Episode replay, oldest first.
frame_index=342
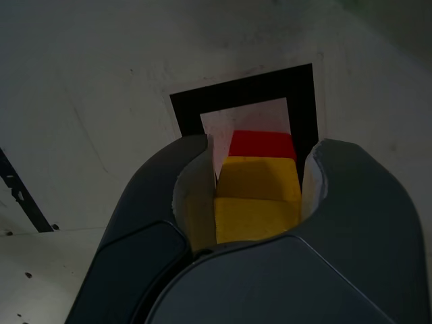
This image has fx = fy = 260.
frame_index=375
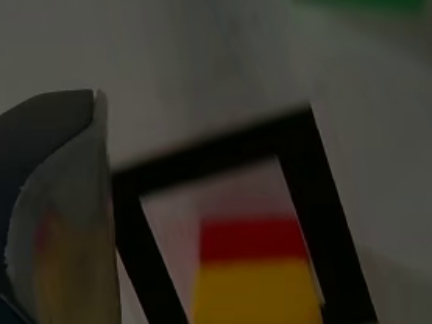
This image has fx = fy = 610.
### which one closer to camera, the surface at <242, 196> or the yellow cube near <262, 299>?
the yellow cube near <262, 299>

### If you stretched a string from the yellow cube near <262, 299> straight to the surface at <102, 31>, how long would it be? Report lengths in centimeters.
About 11.9 centimetres apart.

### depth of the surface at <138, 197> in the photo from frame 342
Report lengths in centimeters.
About 8.4 centimetres.

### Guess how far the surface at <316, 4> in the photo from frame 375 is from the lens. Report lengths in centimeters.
Around 23.8 centimetres.

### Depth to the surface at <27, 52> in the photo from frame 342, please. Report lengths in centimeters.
It's roughly 19.0 centimetres from the lens.

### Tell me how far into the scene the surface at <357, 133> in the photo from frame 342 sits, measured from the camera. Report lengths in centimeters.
It's about 17.9 centimetres away.

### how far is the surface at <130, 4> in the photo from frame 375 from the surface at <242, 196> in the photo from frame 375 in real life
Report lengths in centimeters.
My estimate is 9.3 centimetres.

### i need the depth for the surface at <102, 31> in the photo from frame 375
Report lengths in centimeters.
Roughly 24.0 centimetres.

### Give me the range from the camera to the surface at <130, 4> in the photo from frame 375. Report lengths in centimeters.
That's 23.7 centimetres.

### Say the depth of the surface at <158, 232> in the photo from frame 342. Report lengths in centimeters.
I'd say 7.2 centimetres.

